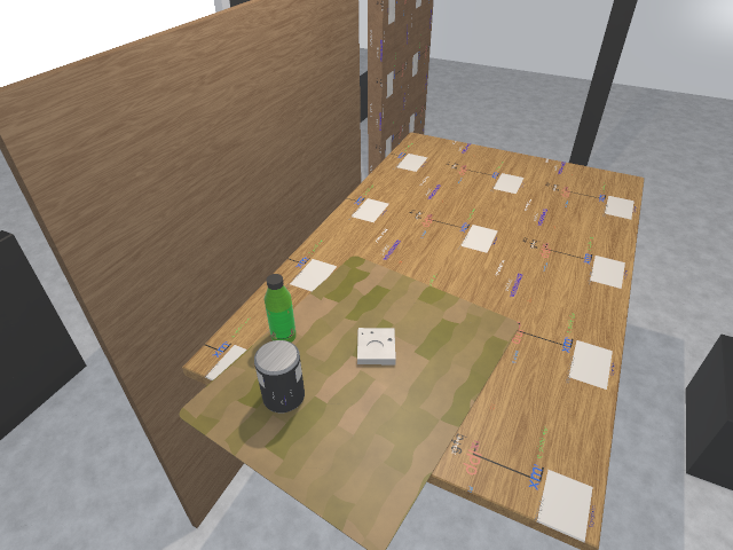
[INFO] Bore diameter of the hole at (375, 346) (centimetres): 3.2
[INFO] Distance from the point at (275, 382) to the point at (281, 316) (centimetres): 16.0
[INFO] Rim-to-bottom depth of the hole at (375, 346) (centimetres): 0.4
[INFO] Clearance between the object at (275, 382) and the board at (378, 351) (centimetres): 11.1
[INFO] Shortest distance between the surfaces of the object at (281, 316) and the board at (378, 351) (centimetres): 12.4
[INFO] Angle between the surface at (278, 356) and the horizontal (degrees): 0
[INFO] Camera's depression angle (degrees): 40
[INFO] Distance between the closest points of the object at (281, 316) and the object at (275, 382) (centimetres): 8.6
